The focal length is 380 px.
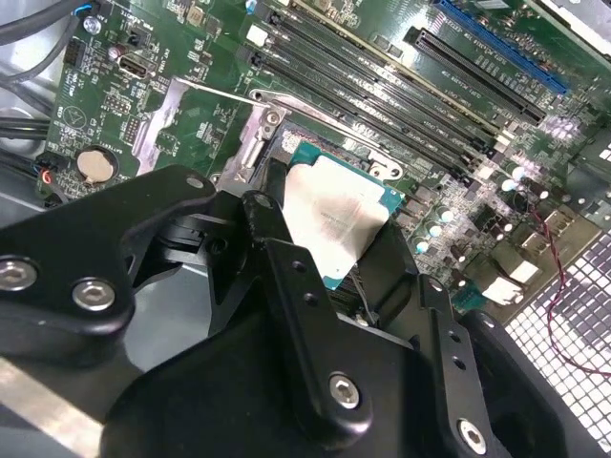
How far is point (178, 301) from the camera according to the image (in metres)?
0.229

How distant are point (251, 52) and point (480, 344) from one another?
6.26 inches

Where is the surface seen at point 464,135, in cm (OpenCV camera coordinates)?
(9.5, -5.4, 22.2)

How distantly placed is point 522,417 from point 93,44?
0.783ft

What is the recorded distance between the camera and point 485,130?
0.221m

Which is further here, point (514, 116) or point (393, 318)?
point (514, 116)

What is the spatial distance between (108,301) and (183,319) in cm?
16.9

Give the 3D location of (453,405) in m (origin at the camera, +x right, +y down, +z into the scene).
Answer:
(0.029, 0.034, 0.072)

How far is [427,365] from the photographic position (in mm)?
84

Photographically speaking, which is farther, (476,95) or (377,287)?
(476,95)

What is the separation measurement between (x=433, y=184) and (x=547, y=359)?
4.89 inches

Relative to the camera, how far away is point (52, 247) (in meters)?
0.065

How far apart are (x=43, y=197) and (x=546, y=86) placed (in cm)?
30.8

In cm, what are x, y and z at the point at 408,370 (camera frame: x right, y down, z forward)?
(2.3, 3.2, 8.5)

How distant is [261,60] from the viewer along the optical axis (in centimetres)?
19.4

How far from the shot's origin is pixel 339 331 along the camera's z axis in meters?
0.074

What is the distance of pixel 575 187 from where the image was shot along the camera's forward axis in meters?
0.242

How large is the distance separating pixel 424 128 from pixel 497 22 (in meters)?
0.066

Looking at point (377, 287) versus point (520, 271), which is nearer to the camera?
point (377, 287)

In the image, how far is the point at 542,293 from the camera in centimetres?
24.3

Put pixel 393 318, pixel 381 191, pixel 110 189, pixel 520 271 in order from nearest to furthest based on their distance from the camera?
pixel 110 189, pixel 393 318, pixel 381 191, pixel 520 271

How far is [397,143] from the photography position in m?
0.226

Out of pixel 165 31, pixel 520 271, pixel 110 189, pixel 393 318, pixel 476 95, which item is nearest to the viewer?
pixel 110 189
